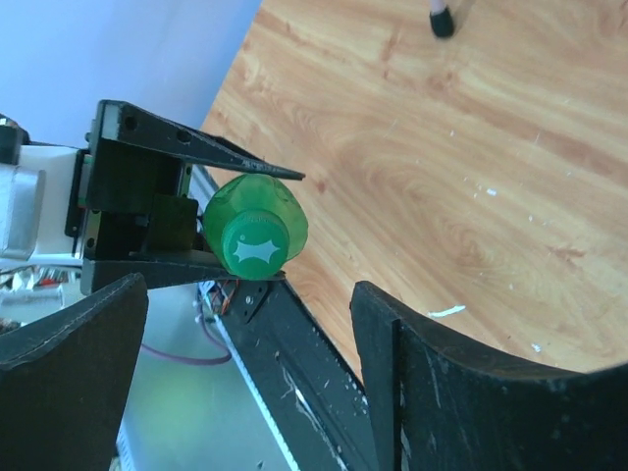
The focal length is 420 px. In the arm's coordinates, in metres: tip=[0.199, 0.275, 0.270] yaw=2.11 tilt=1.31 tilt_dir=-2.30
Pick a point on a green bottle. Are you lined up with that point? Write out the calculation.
Green bottle: pixel (255, 225)
Going straight down, the gripper lands at: (525, 323)
Gap right in the image ~ -0.020 m
Gap up in the image ~ 0.032 m
Image right, in the arm's axes = (cos(yaw), sin(yaw)) = (cos(2.11), sin(2.11)) = (-0.513, 0.858)
Image up, in the arm's axes = (-sin(yaw), cos(yaw)) = (-0.858, -0.513)
Move = gap right * image right + gap up * image up = -0.020 * (-0.513, 0.858) + 0.032 * (-0.858, -0.513) = (-0.017, -0.034) m
Goal = tip + move = (0.199, 0.275) + (-0.017, -0.034) = (0.182, 0.241) m
Length of the move = sqrt((-0.017)**2 + (-0.034)**2) = 0.038 m
Lined up (within 0.02 m)? 0.038 >= 0.02, so no
